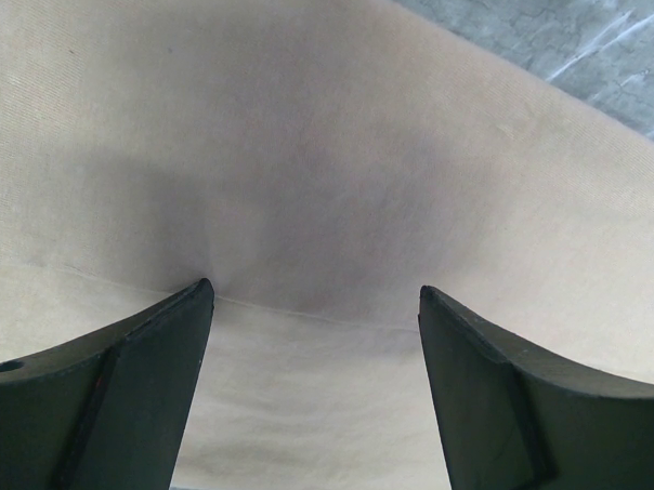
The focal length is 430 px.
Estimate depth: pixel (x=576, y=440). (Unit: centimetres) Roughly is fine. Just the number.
5
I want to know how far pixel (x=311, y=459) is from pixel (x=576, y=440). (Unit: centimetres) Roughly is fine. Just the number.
20
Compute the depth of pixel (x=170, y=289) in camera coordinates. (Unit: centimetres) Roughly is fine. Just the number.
15
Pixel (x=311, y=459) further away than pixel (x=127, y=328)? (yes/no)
yes
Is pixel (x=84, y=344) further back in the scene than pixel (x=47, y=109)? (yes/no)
no
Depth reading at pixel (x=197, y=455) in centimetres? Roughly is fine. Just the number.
21
